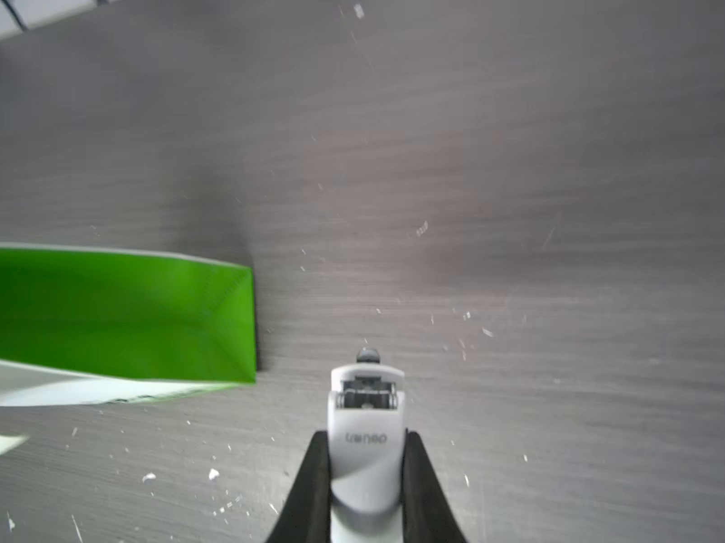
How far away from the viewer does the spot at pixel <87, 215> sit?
38.1 centimeters.
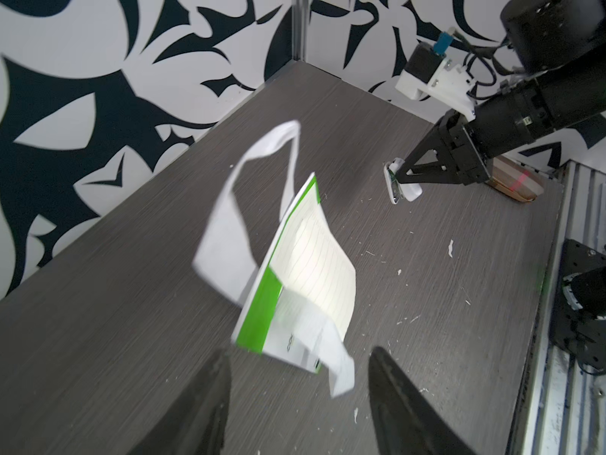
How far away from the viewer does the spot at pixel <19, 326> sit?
37.9 centimeters.
